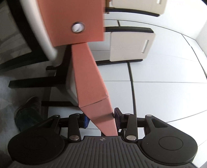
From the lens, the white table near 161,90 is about 28 in away.
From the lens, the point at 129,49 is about 24 in away.
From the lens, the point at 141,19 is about 44 in away.
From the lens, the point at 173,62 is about 34 in away.
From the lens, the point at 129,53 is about 25 in away.
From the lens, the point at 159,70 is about 32 in away.
